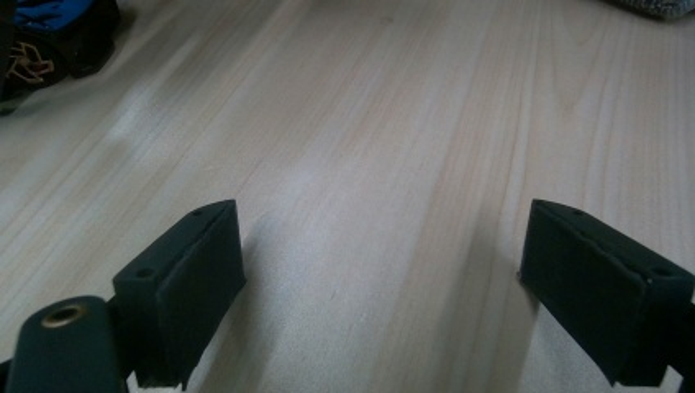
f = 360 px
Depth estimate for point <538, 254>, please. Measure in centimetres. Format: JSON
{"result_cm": 8.5}
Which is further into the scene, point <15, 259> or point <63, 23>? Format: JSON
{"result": "point <63, 23>"}
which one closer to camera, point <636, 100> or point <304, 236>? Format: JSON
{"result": "point <304, 236>"}
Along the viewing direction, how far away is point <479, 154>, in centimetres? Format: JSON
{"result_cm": 12.5}
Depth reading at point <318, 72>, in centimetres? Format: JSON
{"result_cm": 14.2}
